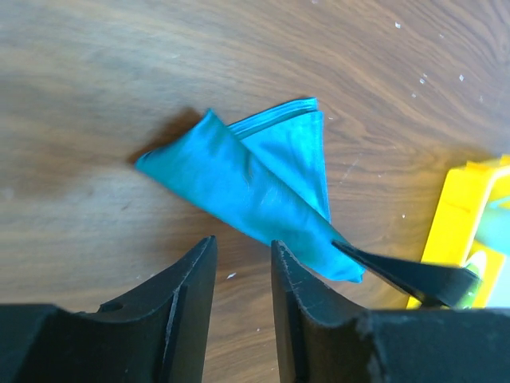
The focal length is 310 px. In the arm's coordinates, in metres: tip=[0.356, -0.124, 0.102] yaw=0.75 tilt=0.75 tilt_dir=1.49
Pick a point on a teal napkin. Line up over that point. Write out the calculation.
Teal napkin: pixel (253, 171)
Spot straight below the gripper: (181, 195)
Gap right in the image ≈ 0.052 m
Gap up in the image ≈ 0.010 m
Image right, in the arm's axes = (cos(yaw), sin(yaw)) = (cos(0.75), sin(0.75)) = (0.732, 0.682)
Image up, in the arm's axes = (-sin(yaw), cos(yaw)) = (-0.682, 0.732)
Move = gap right × image right + gap up × image up = 0.052 × (0.732, 0.682) + 0.010 × (-0.682, 0.732) = (0.031, 0.043) m
Target = tip + move = (0.356, -0.124) + (0.031, 0.043) = (0.387, -0.081) m
Distance to move = √(0.031² + 0.043²) = 0.053 m
Already lined up (within 0.02 m)? 0.053 ≥ 0.02, so no
